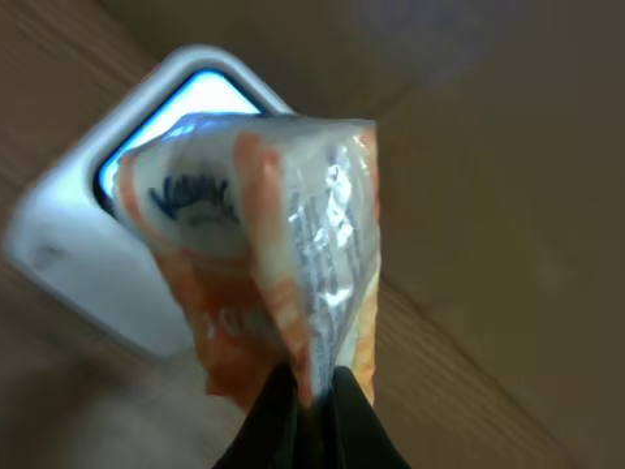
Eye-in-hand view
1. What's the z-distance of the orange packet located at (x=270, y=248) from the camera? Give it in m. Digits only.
0.077
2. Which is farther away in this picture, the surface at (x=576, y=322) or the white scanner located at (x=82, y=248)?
surface at (x=576, y=322)
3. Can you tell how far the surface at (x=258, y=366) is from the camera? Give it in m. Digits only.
0.096
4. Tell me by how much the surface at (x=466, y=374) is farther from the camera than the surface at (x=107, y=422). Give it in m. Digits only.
0.142
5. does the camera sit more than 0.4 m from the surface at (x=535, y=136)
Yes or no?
no
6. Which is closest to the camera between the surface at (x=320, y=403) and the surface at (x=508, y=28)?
surface at (x=320, y=403)
